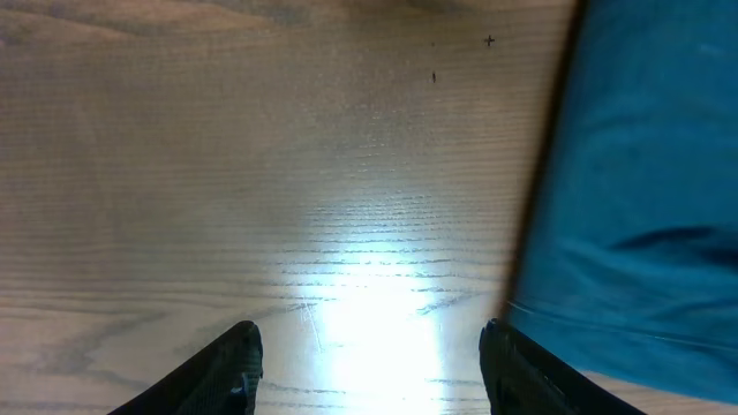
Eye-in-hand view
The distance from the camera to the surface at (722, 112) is 8.9 in.
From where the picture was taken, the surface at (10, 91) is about 8.9 in away.
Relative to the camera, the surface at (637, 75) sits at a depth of 8.7 in.
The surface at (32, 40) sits 8.7 in from the camera.
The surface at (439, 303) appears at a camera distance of 10.3 in.
